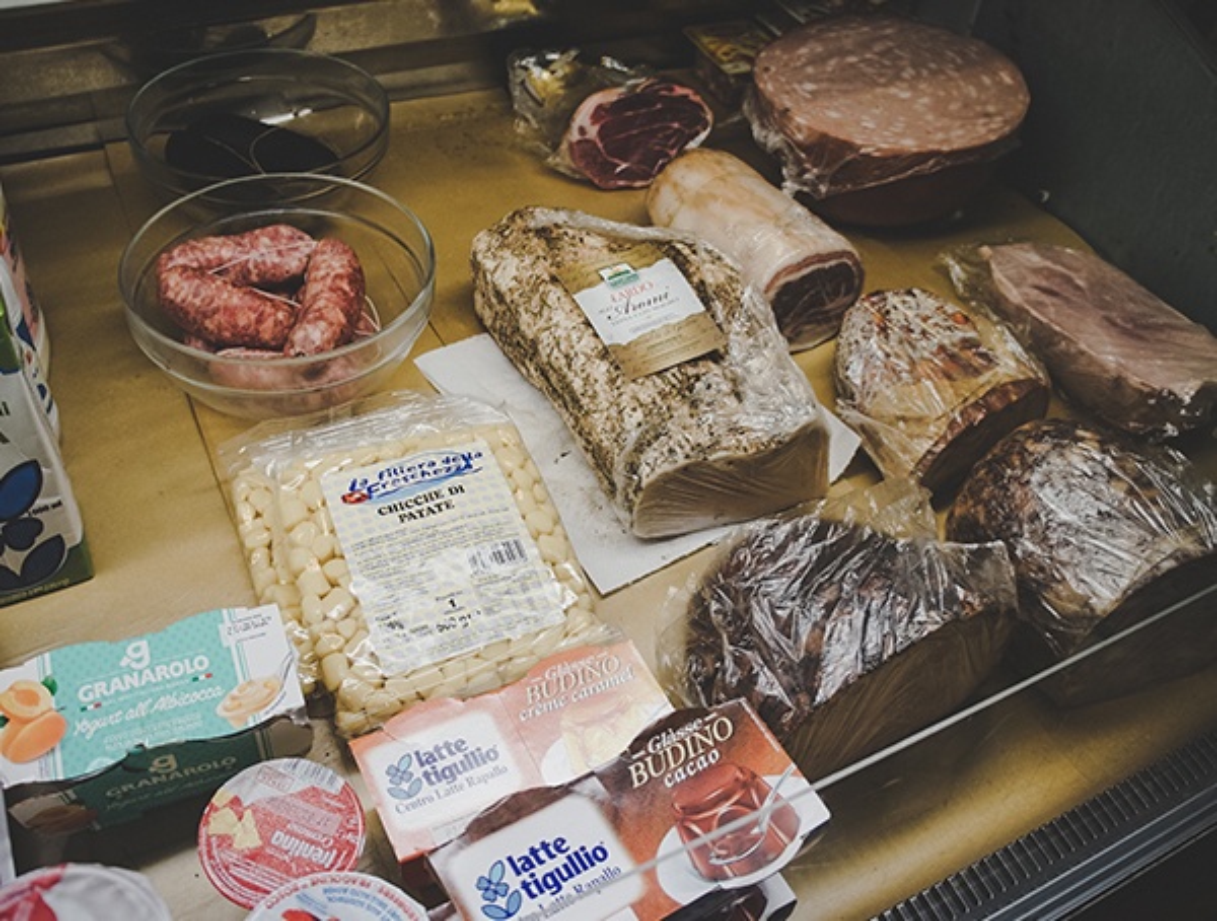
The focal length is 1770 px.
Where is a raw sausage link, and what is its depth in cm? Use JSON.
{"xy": [248, 254], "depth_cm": 113.9}
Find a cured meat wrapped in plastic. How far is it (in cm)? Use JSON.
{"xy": [842, 627], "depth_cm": 94.0}
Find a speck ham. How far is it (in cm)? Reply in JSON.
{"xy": [761, 240], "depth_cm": 119.2}
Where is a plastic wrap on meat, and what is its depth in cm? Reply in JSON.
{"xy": [672, 410], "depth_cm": 106.7}
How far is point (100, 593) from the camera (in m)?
1.020
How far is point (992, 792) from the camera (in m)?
0.967
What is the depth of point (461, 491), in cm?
101.4
